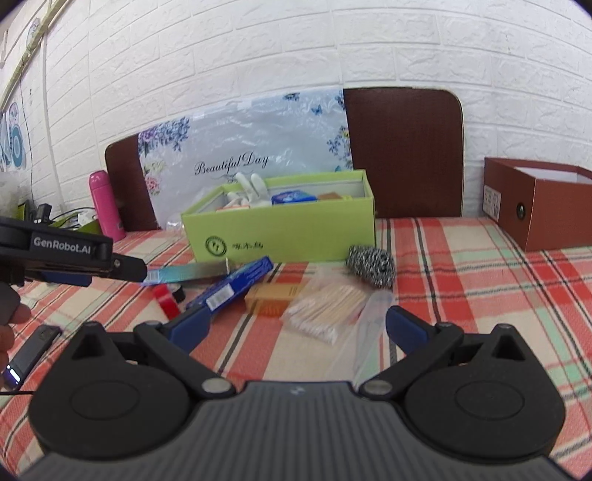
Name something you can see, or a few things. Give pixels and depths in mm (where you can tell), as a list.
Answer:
- steel scourer (370, 263): 310 mm
- lime green box (285, 232): 369 mm
- brown box (536, 206)

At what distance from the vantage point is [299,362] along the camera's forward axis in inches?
9.05

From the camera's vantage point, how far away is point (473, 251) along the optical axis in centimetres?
33.3

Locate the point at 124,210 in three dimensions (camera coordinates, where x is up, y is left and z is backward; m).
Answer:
(0.084, 0.483, -0.655)

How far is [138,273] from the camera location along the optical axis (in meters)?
0.180

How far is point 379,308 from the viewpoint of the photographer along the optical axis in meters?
0.282

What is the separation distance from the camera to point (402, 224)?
17.36 inches

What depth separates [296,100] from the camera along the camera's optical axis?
44.6 centimetres

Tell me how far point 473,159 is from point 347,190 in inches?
10.15

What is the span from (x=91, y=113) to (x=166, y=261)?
1.851ft

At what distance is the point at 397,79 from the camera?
40.7 centimetres

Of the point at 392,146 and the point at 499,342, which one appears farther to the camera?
the point at 392,146

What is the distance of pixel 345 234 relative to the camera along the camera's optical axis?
35.6 cm

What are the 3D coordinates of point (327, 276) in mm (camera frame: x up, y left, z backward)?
(-46, -38, -352)

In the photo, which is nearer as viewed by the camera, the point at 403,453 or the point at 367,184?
the point at 403,453

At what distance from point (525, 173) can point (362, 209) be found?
0.816 feet

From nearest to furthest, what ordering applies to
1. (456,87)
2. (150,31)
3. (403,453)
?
1. (403,453)
2. (456,87)
3. (150,31)

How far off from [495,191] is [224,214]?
17.63 inches
